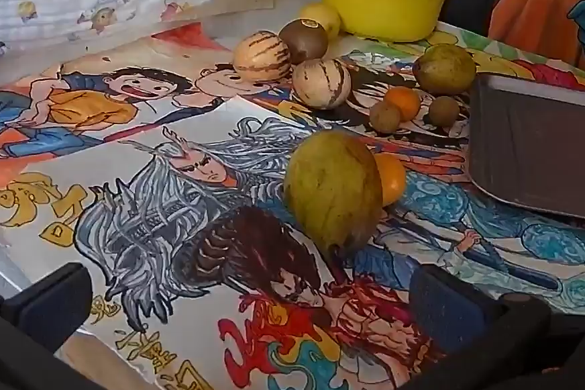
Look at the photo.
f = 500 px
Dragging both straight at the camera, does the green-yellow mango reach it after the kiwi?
no
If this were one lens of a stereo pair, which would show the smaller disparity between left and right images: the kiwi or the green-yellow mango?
the kiwi
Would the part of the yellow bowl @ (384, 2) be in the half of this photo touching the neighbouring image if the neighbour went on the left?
no
